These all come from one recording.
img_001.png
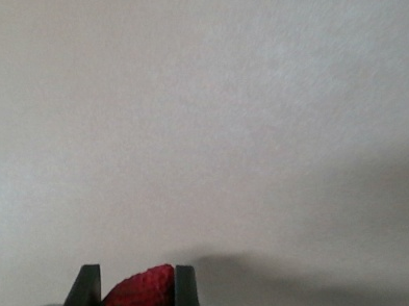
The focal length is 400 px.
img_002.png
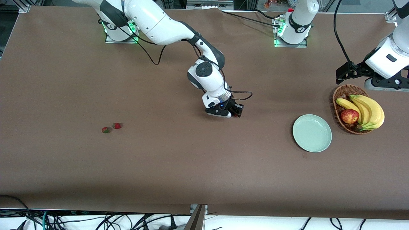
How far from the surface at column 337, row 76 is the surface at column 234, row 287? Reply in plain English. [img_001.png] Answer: Best guess: 3.9 in.
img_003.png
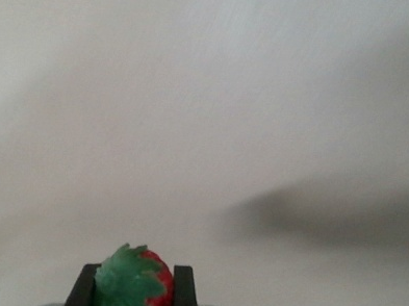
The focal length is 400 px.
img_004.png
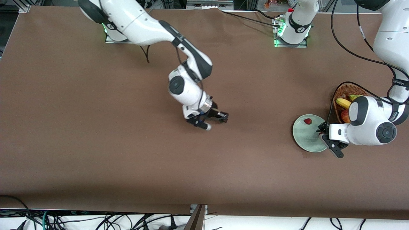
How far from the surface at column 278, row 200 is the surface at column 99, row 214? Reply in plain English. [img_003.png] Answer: My estimate is 4.8 in.
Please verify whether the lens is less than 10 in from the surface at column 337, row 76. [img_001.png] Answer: Yep
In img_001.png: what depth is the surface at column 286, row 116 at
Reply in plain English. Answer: It's 6.4 in away.
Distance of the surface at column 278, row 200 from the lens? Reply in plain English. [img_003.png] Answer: I'd estimate 8.1 in.
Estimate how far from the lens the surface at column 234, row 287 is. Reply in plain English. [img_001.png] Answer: Around 7.1 in.
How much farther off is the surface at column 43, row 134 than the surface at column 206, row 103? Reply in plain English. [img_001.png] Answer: 1.7 in, approximately.
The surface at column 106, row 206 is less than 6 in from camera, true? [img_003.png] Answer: Nope
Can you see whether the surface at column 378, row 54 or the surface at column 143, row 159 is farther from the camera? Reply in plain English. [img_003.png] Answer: Looks like the surface at column 143, row 159.
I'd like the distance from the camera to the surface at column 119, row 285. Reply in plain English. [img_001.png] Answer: I'd say 5.7 in.
